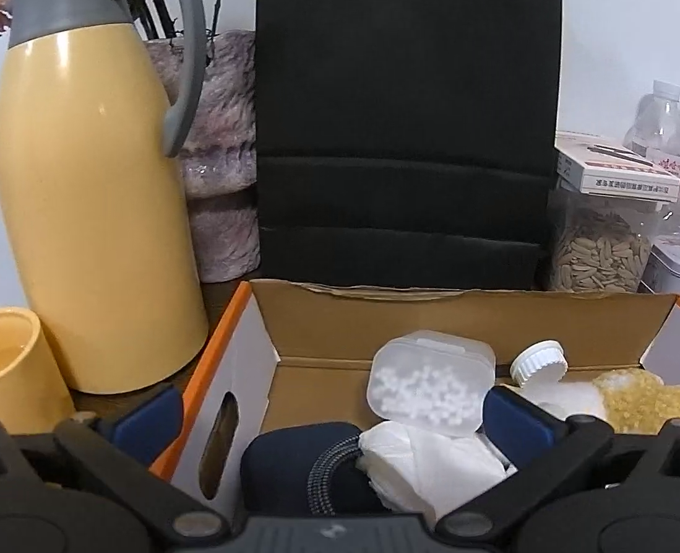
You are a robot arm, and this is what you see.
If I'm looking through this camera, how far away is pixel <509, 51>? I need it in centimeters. About 31.3 cm.
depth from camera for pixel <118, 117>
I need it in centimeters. About 24.0 cm.
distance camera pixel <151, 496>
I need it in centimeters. About 6.4 cm.
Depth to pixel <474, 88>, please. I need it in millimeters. About 334 mm.
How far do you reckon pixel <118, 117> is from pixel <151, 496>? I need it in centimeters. About 24.2 cm.
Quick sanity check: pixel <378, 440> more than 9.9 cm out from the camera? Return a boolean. True
